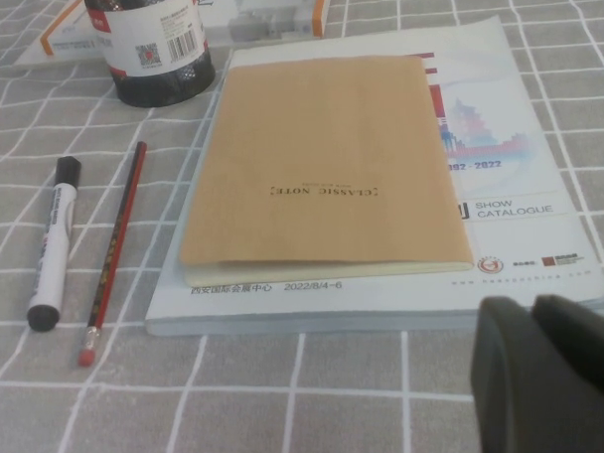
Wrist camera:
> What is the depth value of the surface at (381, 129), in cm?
36.8
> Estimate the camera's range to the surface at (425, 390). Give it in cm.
25.6
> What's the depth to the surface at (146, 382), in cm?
27.6
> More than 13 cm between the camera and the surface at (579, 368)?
nope
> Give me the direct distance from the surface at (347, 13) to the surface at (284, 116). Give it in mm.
222
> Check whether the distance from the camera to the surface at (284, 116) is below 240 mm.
nope
